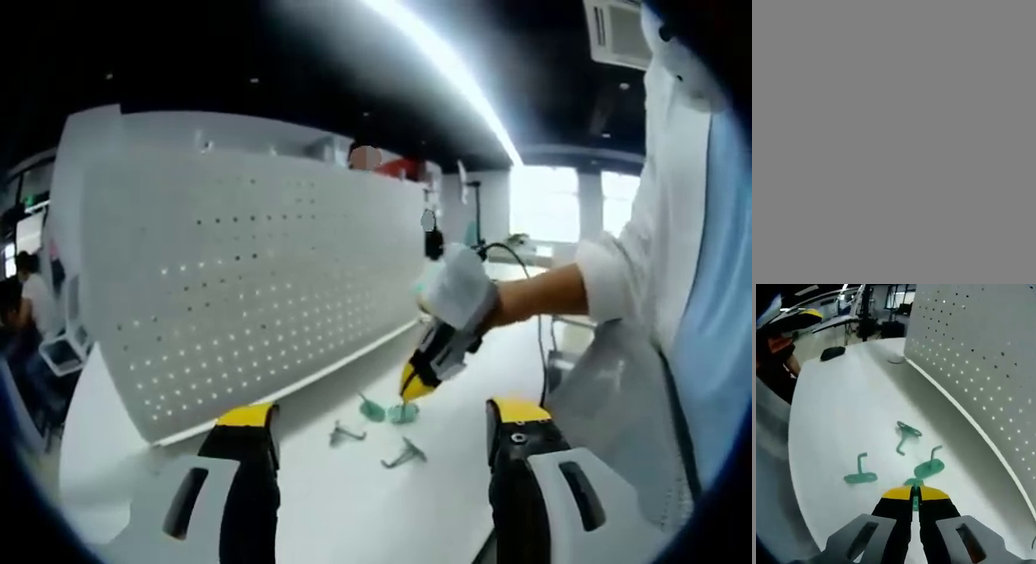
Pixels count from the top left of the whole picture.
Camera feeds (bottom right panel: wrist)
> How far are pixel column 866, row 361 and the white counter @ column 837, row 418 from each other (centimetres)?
Approximately 21.6 centimetres.
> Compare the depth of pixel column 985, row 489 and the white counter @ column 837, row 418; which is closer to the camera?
Pixel column 985, row 489.
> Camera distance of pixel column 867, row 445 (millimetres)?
Approximately 186 millimetres.
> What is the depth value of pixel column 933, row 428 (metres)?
Approximately 0.210 metres.
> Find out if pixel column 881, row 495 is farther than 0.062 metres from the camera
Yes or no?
Yes.
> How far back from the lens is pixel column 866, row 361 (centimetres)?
Approximately 33.6 centimetres.
